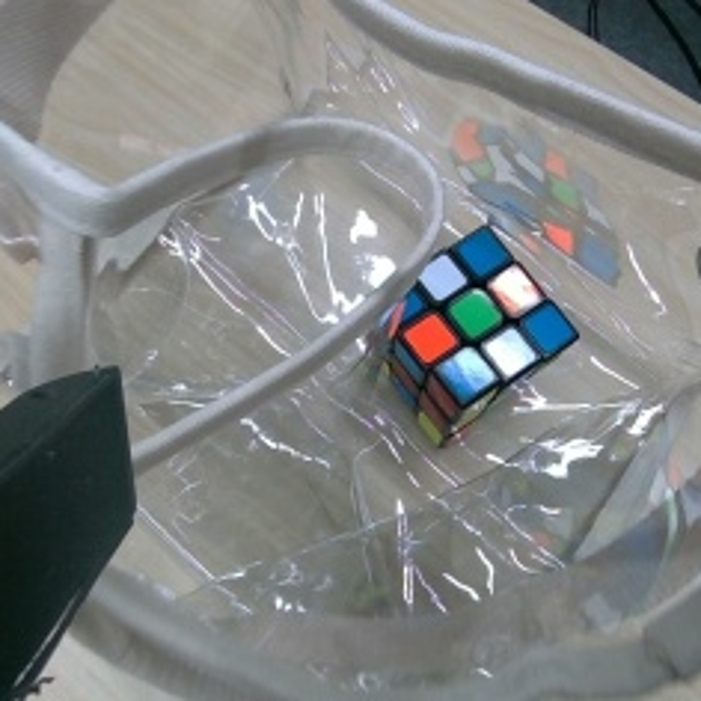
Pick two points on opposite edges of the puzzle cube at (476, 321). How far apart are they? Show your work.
Actual size ≈ 6.6 cm
Edges: (397, 383), (531, 279)
Apparent size = √((531 − 397)² + (383 − 279)²) = 170 px
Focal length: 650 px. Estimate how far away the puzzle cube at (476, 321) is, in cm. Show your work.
Distance from the camera = focal length × actual size ÷ apparent size = 650 × 6.6 ÷ 170 = 25.2 cm
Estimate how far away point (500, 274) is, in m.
0.242
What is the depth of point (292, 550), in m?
0.253
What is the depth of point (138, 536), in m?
0.252
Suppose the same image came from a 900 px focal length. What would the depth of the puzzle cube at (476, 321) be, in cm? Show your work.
Distance from the camera = focal length × actual size ÷ apparent size = 900 × 6.6 ÷ 170 = 34.9 cm
